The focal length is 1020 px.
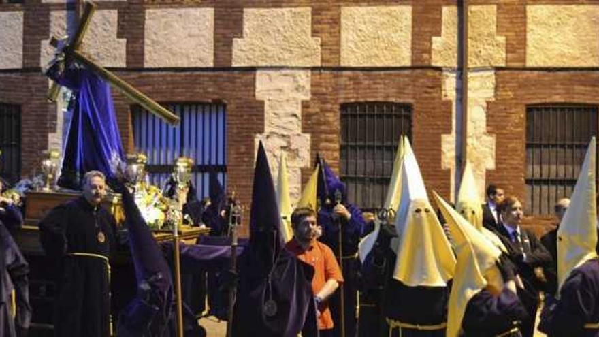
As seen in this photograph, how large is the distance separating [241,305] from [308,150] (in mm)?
8004

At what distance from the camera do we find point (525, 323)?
832cm

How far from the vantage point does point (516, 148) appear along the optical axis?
1524 centimetres

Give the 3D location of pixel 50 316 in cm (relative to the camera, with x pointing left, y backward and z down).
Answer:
(240, -983, 143)

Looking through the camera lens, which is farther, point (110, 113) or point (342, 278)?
point (110, 113)

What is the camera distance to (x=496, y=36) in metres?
15.3

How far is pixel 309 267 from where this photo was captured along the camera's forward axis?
7.73 metres

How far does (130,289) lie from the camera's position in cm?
982

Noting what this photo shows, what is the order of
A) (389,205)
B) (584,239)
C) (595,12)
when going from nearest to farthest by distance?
1. (584,239)
2. (389,205)
3. (595,12)

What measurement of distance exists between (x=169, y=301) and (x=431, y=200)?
7.68 metres

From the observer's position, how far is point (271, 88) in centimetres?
1564

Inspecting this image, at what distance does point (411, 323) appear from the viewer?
759cm

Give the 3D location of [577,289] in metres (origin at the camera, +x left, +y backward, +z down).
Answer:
(-1.91, -6.98, 0.83)

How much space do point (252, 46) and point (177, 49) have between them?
1186 mm

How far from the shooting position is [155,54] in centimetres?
1584

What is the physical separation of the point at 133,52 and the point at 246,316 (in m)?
9.02

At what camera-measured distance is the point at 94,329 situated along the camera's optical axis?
898cm

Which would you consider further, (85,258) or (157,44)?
(157,44)

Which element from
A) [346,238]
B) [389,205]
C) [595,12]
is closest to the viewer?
[389,205]

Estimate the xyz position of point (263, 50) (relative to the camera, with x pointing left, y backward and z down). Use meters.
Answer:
(0.55, -15.62, -1.81)

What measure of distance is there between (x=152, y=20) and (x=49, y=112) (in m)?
2.24

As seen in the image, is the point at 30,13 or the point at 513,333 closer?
the point at 513,333

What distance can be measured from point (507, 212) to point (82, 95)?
4.39 metres
